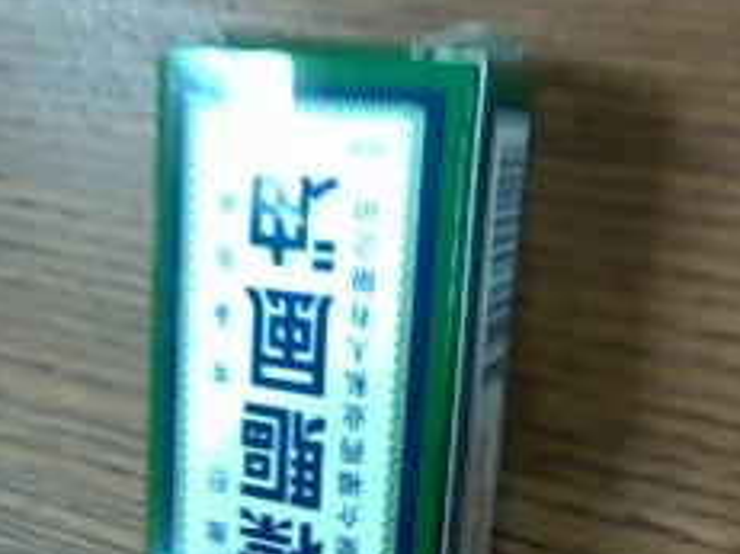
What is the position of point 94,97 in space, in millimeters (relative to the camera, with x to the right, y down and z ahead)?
(-35, -23, 131)

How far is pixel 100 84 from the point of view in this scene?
0.130 meters

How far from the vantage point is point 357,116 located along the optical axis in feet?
0.288

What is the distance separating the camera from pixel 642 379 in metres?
0.114

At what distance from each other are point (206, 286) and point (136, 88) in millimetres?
44

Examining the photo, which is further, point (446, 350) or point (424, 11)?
point (424, 11)

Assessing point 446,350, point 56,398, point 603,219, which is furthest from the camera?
point 56,398

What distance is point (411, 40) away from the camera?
0.117 meters

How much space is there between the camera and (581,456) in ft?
0.385

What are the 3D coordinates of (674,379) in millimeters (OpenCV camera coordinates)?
(33, 11, 113)

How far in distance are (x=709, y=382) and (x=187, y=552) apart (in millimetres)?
57

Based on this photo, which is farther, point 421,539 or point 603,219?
point 603,219

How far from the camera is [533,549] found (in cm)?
12.1

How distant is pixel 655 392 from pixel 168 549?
0.178ft

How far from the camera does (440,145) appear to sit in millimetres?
86

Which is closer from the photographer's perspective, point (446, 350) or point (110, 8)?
point (446, 350)

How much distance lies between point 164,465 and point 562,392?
0.148 ft

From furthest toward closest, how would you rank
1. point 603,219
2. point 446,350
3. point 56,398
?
point 56,398 > point 603,219 > point 446,350

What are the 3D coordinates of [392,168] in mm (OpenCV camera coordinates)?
(2, -9, 87)

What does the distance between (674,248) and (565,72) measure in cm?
2.2

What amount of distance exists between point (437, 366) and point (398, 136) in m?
0.020

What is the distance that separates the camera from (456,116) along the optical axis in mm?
86

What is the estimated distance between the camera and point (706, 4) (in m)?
0.107
